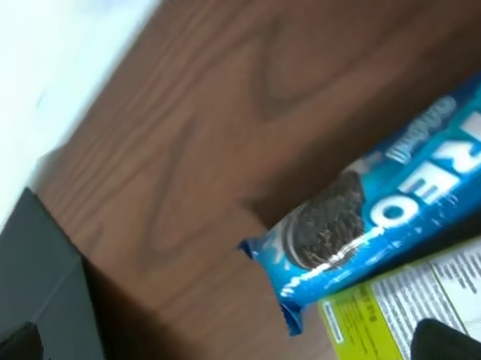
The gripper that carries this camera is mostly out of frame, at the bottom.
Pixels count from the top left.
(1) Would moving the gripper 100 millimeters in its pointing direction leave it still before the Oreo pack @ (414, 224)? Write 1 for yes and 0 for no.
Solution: 0
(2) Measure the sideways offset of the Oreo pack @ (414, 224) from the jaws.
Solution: right 7.8 centimeters
